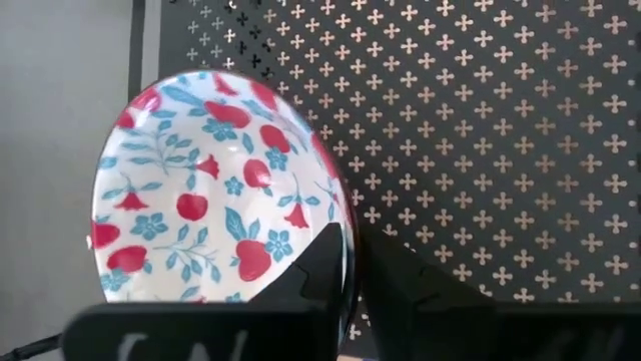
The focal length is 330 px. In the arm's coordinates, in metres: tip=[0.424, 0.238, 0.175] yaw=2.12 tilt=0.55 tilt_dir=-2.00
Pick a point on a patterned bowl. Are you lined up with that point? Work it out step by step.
Patterned bowl: pixel (218, 189)
Spot straight below the gripper: (374, 234)
Offset right in the picture ≈ -0.069 m
Offset up in the picture ≈ 0.021 m
Picture right, in the arm's axes = (cos(yaw), sin(yaw)) = (cos(2.12), sin(2.12)) = (-0.522, 0.853)
Picture up, in the arm's axes = (-sin(yaw), cos(yaw)) = (-0.853, -0.522)
Move = offset right · picture right + offset up · picture up = -0.069 · (-0.522, 0.853) + 0.021 · (-0.853, -0.522) = (0.018, -0.070) m
Goal = tip + move = (0.424, 0.238) + (0.018, -0.070) = (0.442, 0.168) m
Length of the move = √(0.018² + (-0.070)²) = 0.072 m
Lined up (within 0.02 m)? 0.072 ≥ 0.02, so no
